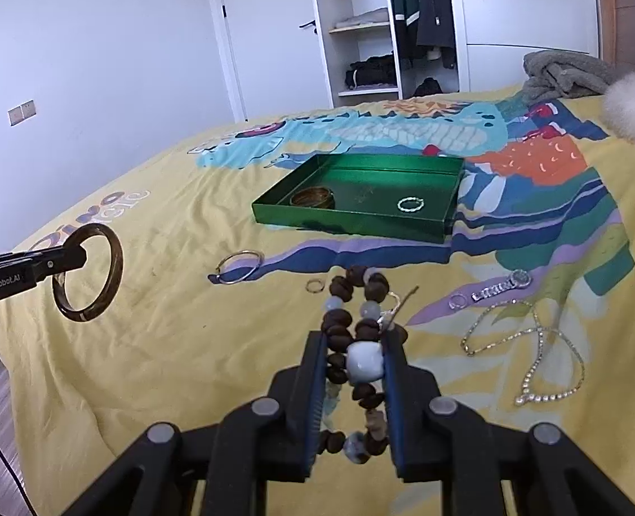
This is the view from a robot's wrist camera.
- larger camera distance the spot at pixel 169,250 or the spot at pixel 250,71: The spot at pixel 250,71.
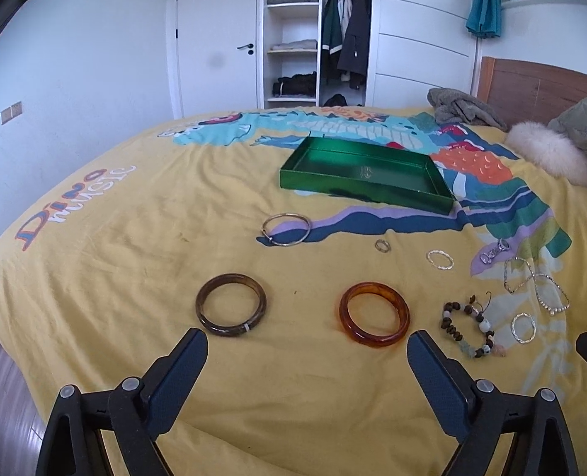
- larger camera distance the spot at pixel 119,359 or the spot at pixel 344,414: The spot at pixel 119,359.
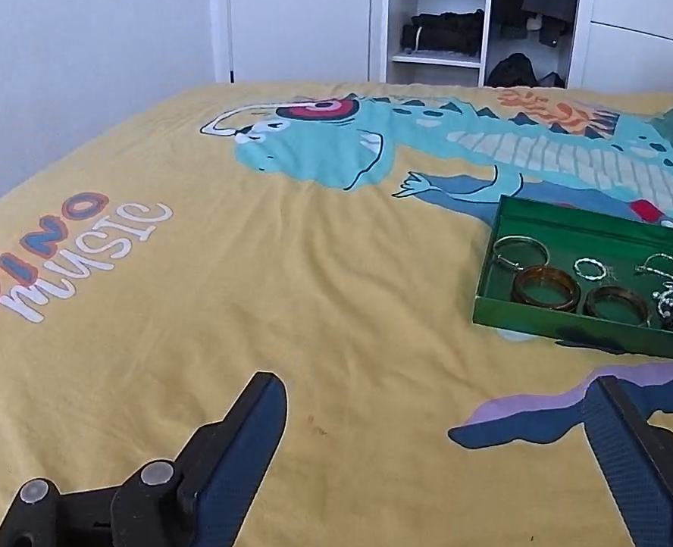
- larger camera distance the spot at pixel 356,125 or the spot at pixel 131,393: The spot at pixel 356,125.
